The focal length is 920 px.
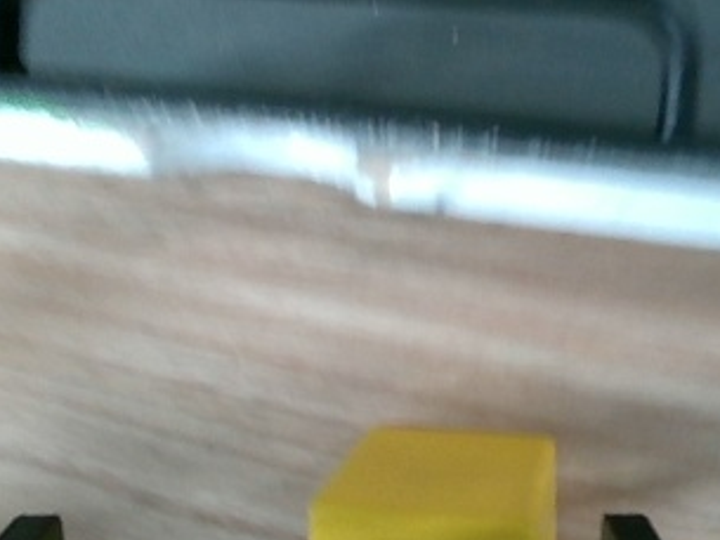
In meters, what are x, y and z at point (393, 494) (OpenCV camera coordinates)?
(0.007, 0.047, 0.194)

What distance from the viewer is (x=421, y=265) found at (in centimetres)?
23.2

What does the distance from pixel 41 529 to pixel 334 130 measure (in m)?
0.090

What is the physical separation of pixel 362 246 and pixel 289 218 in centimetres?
2.1

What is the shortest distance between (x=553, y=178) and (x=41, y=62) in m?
0.278

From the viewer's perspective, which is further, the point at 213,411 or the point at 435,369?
the point at 213,411

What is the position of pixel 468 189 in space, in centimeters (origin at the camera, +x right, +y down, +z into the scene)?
(1.9, -1.4, 15.5)

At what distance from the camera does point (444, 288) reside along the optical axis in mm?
232

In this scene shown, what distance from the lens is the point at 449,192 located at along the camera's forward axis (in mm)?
156

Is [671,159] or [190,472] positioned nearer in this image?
[671,159]

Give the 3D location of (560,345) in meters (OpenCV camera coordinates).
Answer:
(0.050, 0.019, 0.228)

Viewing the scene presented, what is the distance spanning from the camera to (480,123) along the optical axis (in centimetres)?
33.0

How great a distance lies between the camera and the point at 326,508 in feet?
0.621

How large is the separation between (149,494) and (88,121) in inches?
5.31

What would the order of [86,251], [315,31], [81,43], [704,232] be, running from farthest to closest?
[81,43], [315,31], [86,251], [704,232]

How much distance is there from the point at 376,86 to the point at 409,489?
0.179m

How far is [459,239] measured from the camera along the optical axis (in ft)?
0.749

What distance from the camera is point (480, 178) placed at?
0.508 feet

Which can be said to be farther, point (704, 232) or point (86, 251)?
point (86, 251)

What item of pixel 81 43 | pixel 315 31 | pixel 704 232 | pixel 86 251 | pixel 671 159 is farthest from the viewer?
pixel 81 43

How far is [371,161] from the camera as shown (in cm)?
16.2

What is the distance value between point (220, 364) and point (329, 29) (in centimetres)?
14.2

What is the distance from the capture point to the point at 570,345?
8.96 inches
